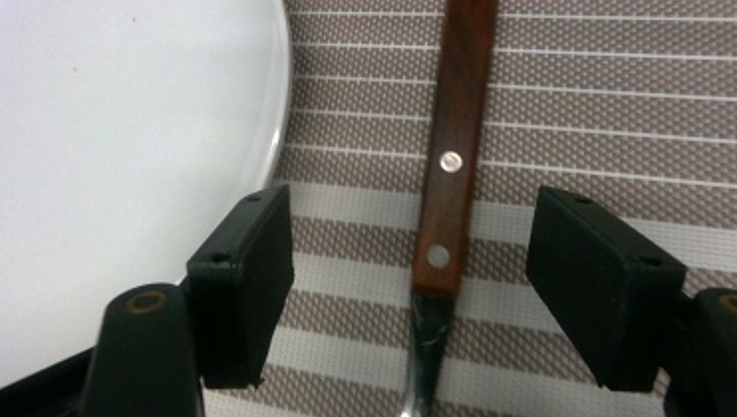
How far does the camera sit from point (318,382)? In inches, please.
That's 4.9 in.
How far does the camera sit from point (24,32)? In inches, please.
That's 6.8 in.
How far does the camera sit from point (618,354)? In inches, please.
That's 2.8 in.
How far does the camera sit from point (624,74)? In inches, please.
That's 5.0 in.
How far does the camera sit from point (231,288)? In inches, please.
That's 2.7 in.
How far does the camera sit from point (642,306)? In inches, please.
That's 2.7 in.
